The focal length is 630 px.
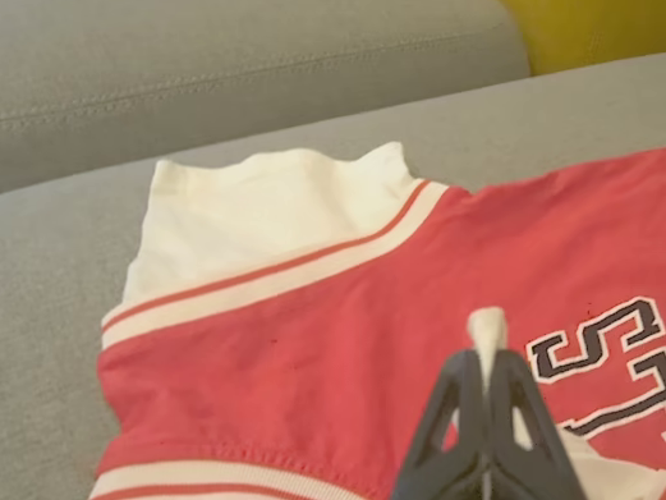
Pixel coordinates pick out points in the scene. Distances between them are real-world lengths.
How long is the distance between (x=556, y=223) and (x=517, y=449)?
0.23m

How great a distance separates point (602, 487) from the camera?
0.18 metres

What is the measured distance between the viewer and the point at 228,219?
31.6cm

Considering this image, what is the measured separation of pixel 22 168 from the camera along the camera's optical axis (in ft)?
1.58

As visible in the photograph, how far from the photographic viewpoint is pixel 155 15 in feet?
1.78

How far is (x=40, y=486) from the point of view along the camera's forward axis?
213 mm

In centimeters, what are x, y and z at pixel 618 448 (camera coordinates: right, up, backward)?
(10.0, -7.0, -20.2)

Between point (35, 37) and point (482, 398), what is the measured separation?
51.8 cm

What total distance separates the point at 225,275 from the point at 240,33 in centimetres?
33.2

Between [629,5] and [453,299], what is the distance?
0.53 metres

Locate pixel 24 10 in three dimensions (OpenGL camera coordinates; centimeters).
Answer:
(-22.5, 17.7, -54.3)

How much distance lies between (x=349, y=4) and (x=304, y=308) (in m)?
0.42

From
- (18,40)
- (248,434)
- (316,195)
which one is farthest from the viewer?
(18,40)

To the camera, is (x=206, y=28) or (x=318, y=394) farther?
(x=206, y=28)

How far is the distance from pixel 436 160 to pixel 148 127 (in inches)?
9.61

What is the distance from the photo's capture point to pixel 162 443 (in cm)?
21.1

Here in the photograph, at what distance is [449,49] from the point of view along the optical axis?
0.61 metres

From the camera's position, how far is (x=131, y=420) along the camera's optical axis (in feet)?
0.73

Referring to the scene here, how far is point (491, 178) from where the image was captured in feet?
1.10

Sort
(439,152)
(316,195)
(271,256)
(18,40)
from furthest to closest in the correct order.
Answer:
(18,40) > (439,152) > (316,195) > (271,256)

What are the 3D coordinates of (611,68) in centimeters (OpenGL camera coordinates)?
(22.0, 14.7, -47.9)

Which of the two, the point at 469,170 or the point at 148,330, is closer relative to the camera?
the point at 148,330

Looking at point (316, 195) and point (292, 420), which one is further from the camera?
point (316, 195)
